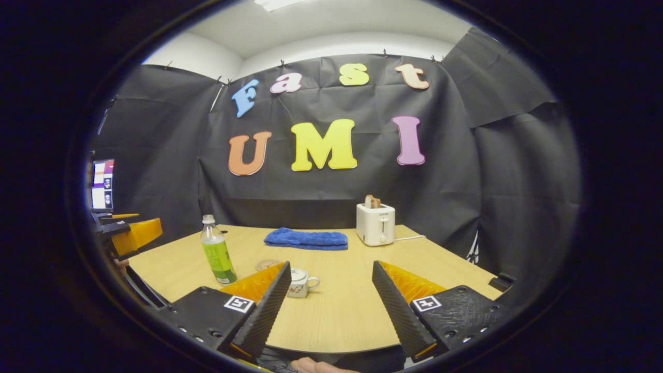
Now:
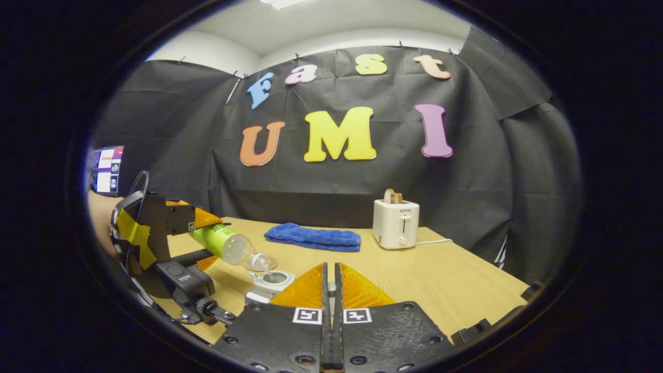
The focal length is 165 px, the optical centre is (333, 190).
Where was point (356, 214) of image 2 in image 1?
[341, 216]
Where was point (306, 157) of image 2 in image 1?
[294, 167]
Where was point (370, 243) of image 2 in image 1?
[356, 241]
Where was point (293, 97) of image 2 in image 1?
[278, 106]
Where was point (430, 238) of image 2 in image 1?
[406, 235]
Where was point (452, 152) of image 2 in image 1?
[424, 159]
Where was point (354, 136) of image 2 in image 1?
[337, 147]
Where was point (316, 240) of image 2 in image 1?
[311, 242]
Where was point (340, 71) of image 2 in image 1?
[324, 81]
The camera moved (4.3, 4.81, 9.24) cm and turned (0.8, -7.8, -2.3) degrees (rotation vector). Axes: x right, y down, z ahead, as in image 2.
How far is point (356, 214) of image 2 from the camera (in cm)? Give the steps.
Match in image 1: (341, 216)
Lens distortion: small
Without the rotation = (341, 216) rotated by (-0.8, 7.8, 2.3) degrees = (363, 220)
Shift in x = 363 − 356 = 7 px, too small to triangulate
Depth by eye ≈ 71.8 cm
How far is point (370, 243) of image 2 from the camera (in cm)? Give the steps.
Match in image 1: (356, 241)
Lens distortion: too large to triangulate
Depth by eye ≈ 55.3 cm
